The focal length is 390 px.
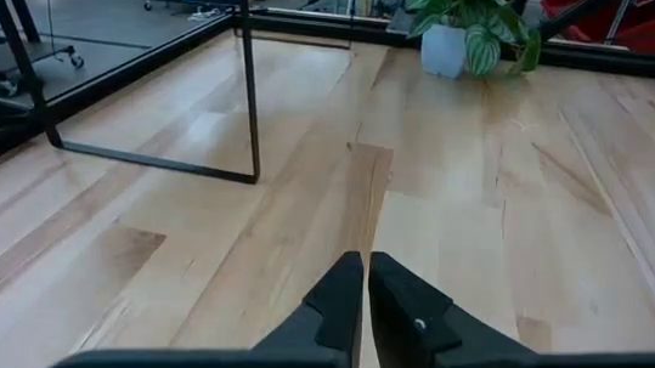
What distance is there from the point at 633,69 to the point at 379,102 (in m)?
0.487

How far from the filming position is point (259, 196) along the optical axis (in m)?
0.316

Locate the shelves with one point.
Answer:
[250,86]

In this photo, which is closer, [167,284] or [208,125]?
[167,284]

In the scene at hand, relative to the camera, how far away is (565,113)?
1.524 ft

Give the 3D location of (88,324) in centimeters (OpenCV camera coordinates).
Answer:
(-13.4, 7.9, 21.6)

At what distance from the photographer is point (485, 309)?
23.2 cm

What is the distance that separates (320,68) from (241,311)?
413 mm

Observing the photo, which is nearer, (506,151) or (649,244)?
(649,244)

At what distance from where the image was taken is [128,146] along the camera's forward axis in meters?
0.373

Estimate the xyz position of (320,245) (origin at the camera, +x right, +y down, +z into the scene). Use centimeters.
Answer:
(-0.5, 4.3, 27.2)

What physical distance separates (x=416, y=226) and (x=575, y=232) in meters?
0.122

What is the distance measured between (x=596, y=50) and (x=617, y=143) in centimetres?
35.3

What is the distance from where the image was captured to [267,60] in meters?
0.584

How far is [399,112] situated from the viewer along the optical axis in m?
0.452

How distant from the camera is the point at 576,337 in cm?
21.9

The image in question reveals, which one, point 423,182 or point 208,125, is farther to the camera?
point 208,125

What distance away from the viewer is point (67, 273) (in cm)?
24.5
